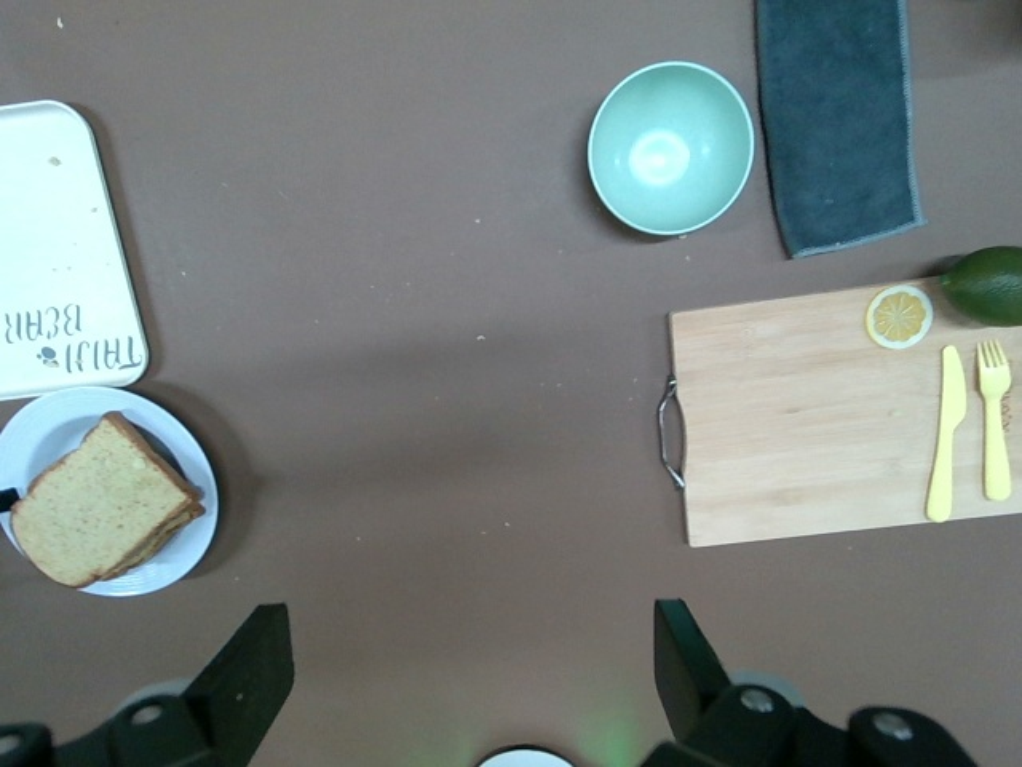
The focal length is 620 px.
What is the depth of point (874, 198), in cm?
54.7
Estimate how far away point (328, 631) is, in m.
0.67
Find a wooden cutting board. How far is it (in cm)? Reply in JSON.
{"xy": [810, 422], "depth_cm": 58.5}
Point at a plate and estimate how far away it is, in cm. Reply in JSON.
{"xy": [51, 424], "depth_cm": 60.9}
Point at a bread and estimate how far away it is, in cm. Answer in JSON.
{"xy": [93, 518], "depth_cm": 57.8}
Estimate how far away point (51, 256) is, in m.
0.60
